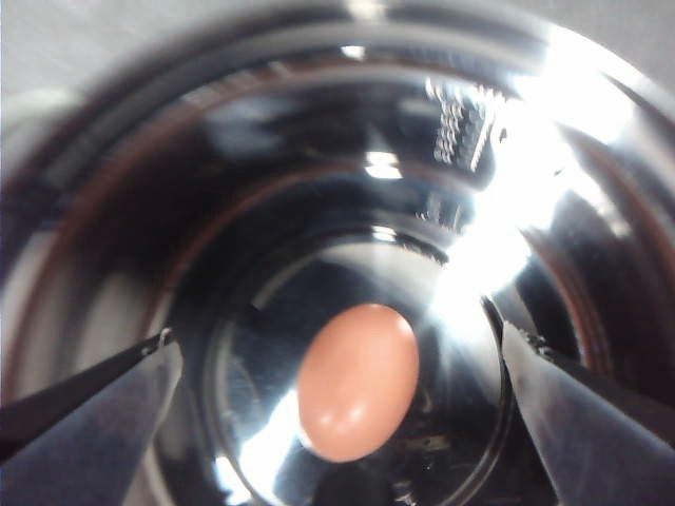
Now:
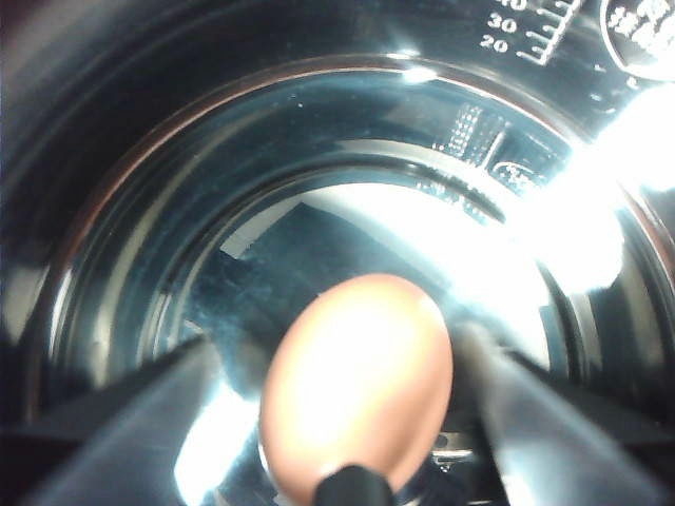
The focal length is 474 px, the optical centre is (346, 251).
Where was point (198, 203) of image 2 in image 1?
[254, 262]
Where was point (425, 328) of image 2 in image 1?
[402, 336]
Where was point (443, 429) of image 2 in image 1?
[424, 416]
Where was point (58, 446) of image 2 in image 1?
on the gripper
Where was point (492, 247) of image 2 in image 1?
[457, 289]
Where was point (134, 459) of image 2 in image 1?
on the gripper
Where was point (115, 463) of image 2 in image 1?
on the gripper
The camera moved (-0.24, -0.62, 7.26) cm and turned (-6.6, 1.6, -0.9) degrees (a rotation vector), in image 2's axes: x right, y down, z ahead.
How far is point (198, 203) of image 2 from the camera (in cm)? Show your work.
Same point in image 1: (254, 262)
Lens distortion: small
Without the rotation = (254, 262) rotated by (6.6, -1.6, 0.9) degrees = (240, 206)
Shift in x = 240 - 198 = 42 px
Pixels from centre = 240 - 346 = -106 px
Depth = (focal length * move right - pixels from centre * move ahead) / shift = (474 * (-0.24) - (-106) * 7.26) / 42 = (-113.76 - (-769.56)) / 42 = 655.8 / 42 = 15.6 cm
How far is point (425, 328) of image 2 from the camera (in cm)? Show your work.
Same point in image 1: (402, 336)
Lens distortion: small
Without the rotation = (402, 336) rotated by (6.6, -1.6, 0.9) degrees = (387, 281)
Shift in y = 281 - 328 = -47 px
Pixels from centre = 281 - 251 = 30 px
Depth = (focal length * move down - pixels from centre * move ahead) / shift = (474 * (-0.62) - 30 * 7.26) / (-47) = (-293.88 - 217.8) / (-47) = -511.68 / (-47) = 10.9 cm
